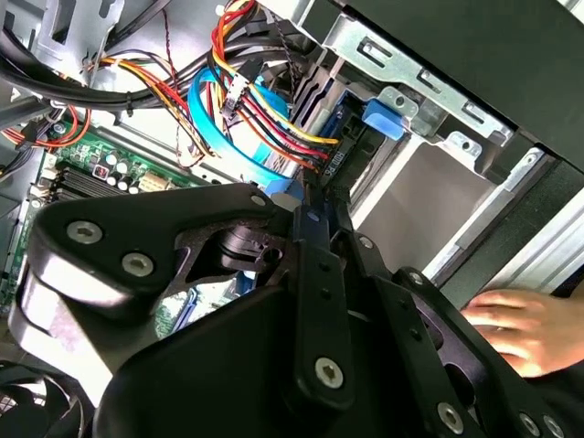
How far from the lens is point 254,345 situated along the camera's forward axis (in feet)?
0.237

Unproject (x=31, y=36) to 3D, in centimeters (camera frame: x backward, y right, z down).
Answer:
(-24.6, -18.0, -12.6)

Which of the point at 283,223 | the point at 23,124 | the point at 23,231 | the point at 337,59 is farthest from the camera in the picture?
the point at 23,231

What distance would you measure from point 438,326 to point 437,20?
0.096 m

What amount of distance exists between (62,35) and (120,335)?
0.218 meters

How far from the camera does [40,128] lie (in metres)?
0.255

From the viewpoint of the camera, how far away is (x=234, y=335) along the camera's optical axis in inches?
2.84

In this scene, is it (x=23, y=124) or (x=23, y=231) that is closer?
(x=23, y=124)

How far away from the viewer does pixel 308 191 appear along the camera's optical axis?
139 mm

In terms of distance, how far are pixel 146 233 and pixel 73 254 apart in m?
0.016

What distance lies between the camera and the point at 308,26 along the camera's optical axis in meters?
0.119

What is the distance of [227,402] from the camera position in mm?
59

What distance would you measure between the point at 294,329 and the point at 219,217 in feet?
0.124

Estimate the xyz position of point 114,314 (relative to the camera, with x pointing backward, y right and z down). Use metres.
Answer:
(-0.068, -0.034, 0.018)

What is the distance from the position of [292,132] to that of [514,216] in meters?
0.100

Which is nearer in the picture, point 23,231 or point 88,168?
point 88,168

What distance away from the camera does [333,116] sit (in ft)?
0.507

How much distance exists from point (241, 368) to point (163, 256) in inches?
1.08

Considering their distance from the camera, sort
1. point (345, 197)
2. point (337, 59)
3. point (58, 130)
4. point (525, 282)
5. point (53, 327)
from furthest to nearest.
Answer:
point (525, 282), point (58, 130), point (337, 59), point (345, 197), point (53, 327)

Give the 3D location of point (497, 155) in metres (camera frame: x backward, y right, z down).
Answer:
(-0.145, 0.083, -0.026)

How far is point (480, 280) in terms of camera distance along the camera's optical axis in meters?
0.167

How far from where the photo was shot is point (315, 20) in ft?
0.387

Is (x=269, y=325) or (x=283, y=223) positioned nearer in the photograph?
(x=269, y=325)
